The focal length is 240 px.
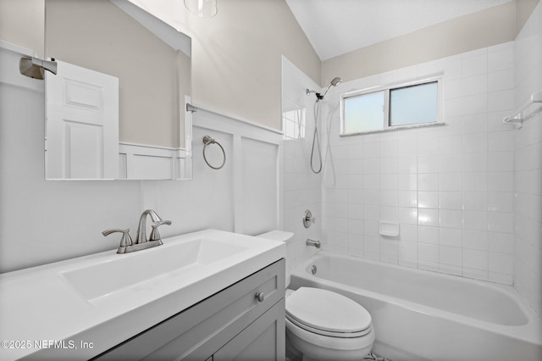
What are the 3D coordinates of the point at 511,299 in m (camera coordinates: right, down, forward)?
(1.68, 0.83, 1.66)

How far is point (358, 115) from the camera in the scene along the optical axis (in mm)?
2533

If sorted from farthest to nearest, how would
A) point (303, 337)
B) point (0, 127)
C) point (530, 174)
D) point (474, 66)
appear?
point (474, 66)
point (530, 174)
point (303, 337)
point (0, 127)

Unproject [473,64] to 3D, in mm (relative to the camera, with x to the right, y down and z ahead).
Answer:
(1640, -935, 1929)

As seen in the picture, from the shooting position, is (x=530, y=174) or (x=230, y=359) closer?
(x=230, y=359)

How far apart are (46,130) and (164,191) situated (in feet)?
1.55

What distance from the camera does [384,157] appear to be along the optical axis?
230 centimetres

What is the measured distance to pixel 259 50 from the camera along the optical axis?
1.75 m

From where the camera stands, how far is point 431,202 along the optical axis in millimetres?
2096

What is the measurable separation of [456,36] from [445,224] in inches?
62.5

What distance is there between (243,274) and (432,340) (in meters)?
1.39

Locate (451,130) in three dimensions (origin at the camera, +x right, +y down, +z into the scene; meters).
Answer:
(1.52, -0.42, 2.01)

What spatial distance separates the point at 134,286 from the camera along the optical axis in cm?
86

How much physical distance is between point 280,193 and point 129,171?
1.15 metres

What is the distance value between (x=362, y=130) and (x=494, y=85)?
1.03m

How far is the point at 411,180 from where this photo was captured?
218 centimetres

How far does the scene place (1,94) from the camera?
2.37 feet

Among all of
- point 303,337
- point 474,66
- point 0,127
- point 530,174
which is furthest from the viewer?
point 474,66

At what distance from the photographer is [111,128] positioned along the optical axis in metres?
0.94

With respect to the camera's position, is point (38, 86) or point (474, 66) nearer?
point (38, 86)

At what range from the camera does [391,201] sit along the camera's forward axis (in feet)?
7.43

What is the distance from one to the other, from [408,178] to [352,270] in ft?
3.39
